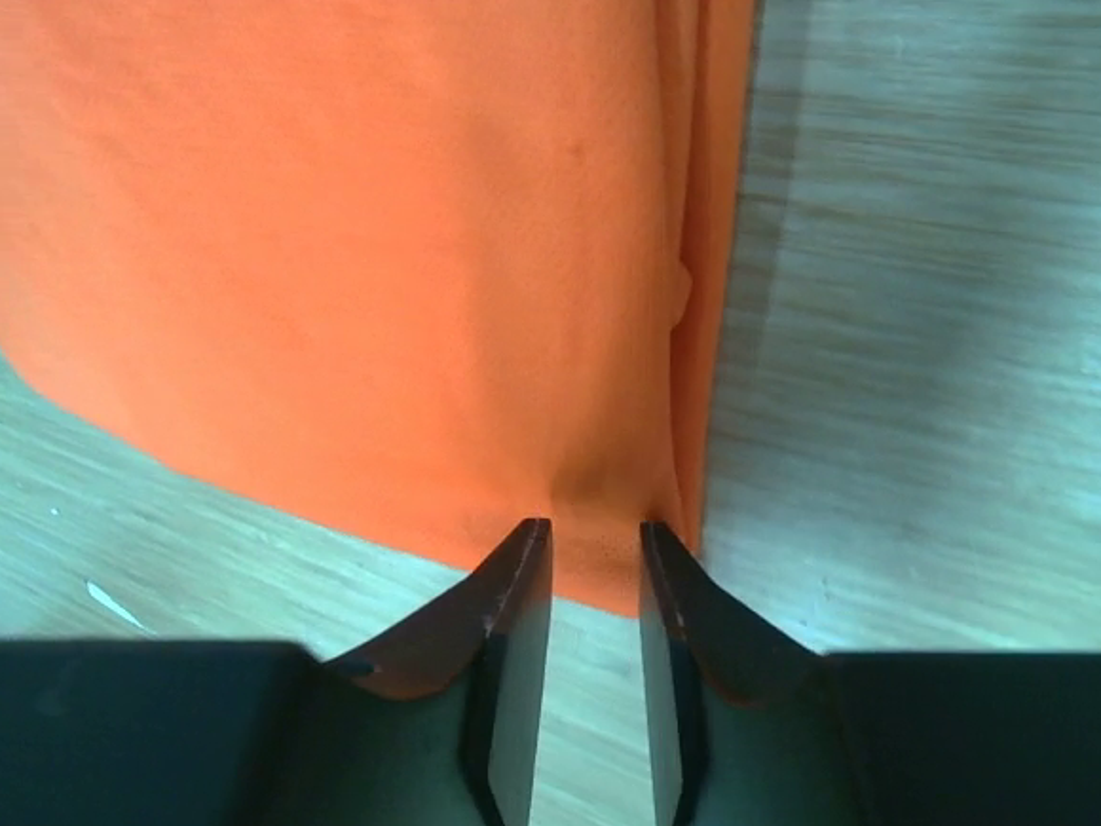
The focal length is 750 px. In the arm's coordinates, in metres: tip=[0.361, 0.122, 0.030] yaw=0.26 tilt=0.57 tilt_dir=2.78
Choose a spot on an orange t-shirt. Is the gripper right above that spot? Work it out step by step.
Orange t-shirt: at (371, 255)
Where the gripper would land: (597, 525)
Error right in the picture ~ -0.051 m
Error up in the picture ~ 0.048 m
Picture right, in the arm's axes = (cos(yaw), sin(yaw)) = (cos(0.26), sin(0.26)) = (0.966, 0.257)
Picture up, in the arm's axes = (-sin(yaw), cos(yaw)) = (-0.257, 0.966)
Move = error right * picture right + error up * picture up = -0.051 * (0.966, 0.257) + 0.048 * (-0.257, 0.966) = (-0.062, 0.033) m
New position = tip + move = (0.361, 0.122) + (-0.062, 0.033) = (0.299, 0.155) m
Distance to move = sqrt((-0.062)**2 + 0.033**2) = 0.070 m
Lined up (within 0.02 m)? 0.070 >= 0.02, so no
